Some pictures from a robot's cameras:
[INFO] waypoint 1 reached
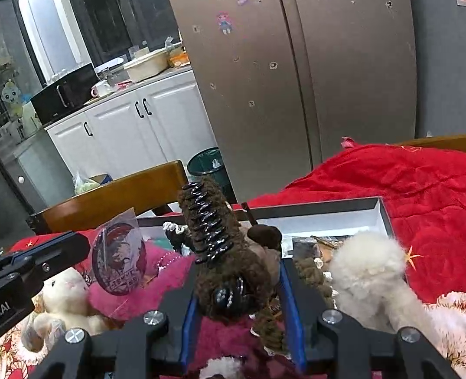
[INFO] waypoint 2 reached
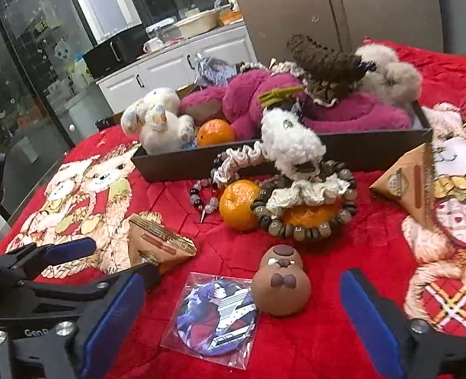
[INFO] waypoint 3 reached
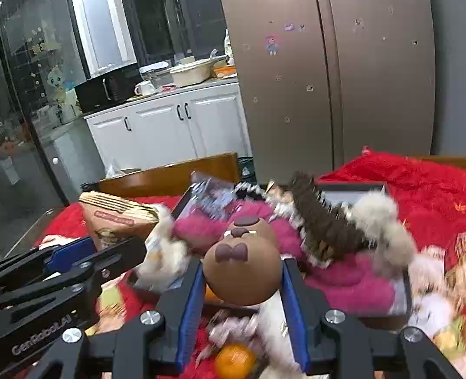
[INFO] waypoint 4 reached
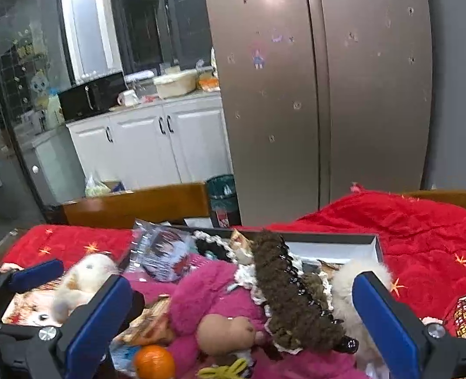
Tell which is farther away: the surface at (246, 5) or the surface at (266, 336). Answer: The surface at (246, 5), by depth.
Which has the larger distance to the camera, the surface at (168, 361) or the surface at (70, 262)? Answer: That would be the surface at (70, 262).
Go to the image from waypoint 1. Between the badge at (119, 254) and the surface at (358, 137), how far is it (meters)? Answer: Approximately 1.092 m.
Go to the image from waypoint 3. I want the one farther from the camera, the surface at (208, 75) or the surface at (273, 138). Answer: The farther one is the surface at (208, 75).
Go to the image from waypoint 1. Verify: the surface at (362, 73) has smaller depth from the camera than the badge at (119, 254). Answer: No.
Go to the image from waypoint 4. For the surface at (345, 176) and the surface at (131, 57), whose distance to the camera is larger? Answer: The surface at (131, 57), it's more distant.
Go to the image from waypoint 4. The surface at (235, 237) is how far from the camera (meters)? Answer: 0.301 m, roughly.
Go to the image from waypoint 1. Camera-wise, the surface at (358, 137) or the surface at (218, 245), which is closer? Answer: It looks like the surface at (218, 245) is nearer.
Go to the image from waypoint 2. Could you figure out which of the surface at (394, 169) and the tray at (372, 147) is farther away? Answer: The tray at (372, 147) is farther.
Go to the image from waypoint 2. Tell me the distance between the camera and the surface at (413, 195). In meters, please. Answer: Approximately 0.153 m.
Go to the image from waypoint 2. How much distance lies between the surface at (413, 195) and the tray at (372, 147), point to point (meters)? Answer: roughly 0.056 m
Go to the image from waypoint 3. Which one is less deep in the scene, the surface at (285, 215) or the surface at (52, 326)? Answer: the surface at (52, 326)
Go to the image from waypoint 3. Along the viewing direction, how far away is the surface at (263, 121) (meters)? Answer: It's 1.187 m away.
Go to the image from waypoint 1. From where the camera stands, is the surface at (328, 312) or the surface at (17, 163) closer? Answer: The surface at (328, 312) is closer to the camera.
